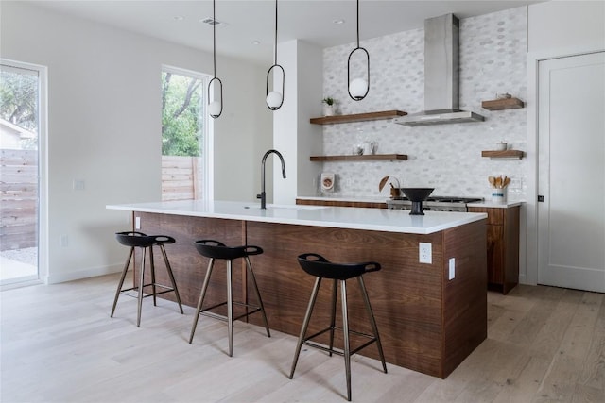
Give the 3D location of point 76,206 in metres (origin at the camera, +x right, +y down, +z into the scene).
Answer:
(-2.45, 0.05, 5.04)

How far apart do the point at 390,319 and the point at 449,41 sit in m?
3.36

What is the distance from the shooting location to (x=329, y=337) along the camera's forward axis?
3.05 m

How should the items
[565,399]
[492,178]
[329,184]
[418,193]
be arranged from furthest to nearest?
1. [329,184]
2. [492,178]
3. [418,193]
4. [565,399]

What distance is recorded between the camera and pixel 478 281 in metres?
3.05

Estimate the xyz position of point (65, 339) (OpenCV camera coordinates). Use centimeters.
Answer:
(-163, 95, 320)

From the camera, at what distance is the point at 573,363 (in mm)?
2764

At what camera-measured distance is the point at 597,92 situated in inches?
171

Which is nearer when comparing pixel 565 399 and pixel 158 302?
pixel 565 399

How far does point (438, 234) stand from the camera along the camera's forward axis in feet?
8.37

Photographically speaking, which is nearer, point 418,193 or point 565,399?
point 565,399

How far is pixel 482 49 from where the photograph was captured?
16.2ft

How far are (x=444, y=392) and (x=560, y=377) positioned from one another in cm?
70

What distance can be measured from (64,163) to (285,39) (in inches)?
115

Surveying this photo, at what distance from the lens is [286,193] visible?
598cm

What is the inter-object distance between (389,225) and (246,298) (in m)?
1.45

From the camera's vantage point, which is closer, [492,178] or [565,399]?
[565,399]

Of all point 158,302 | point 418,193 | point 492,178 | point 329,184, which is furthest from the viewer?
point 329,184

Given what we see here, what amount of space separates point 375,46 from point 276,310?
375 centimetres

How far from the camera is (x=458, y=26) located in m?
5.05

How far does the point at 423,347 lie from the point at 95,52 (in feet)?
15.2

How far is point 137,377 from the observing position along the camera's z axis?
2586 mm

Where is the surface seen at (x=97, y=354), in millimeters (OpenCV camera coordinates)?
(-1286, 962, 2930)
